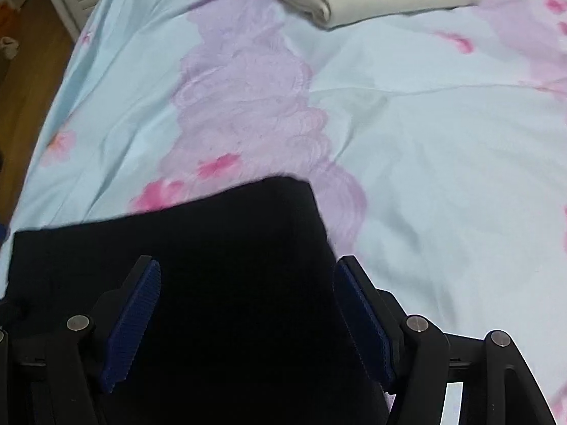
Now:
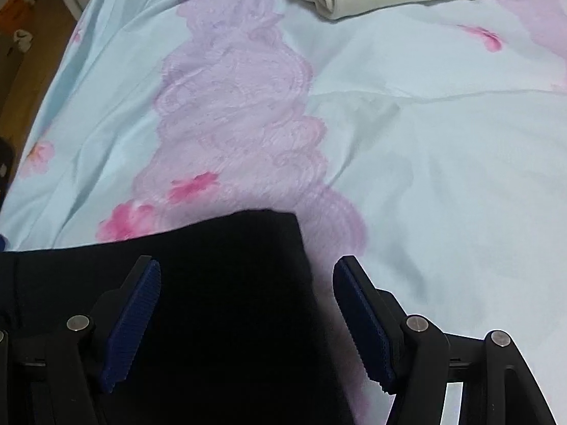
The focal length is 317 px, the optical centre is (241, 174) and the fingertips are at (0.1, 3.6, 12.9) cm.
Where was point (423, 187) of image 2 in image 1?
[409, 161]
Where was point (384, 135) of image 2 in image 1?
[376, 121]
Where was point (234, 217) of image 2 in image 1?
[257, 186]
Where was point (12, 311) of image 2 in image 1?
[40, 288]
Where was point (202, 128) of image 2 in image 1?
[221, 117]
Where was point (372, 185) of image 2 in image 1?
[368, 161]
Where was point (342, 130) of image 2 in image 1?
[341, 118]
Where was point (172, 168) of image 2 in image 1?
[195, 152]
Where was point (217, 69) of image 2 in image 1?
[230, 69]
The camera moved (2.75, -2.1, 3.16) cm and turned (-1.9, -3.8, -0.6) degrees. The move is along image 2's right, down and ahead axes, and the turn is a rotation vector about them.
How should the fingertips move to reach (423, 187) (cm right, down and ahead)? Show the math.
Match in image 1: (409, 161)
Lens distortion: too large to triangulate
Depth by eye ~ 15.5 cm
Right of the camera ~ 10.1 cm
Down from the camera ~ 0.7 cm
Offset = (right, down, depth) - fingertips = (10.1, 0.7, 15.5) - (0.1, 3.6, 12.9) = (10.0, -2.9, 2.6) cm
Between the fingers? no
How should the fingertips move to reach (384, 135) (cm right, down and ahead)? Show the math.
Match in image 1: (376, 121)
Lens distortion: too large to triangulate
Depth by eye ~ 17.6 cm
Right of the camera ~ 8.7 cm
Down from the camera ~ -2.3 cm
Offset = (right, down, depth) - fingertips = (8.7, -2.3, 17.6) - (0.1, 3.6, 12.9) = (8.6, -5.9, 4.7) cm
Between the fingers? no
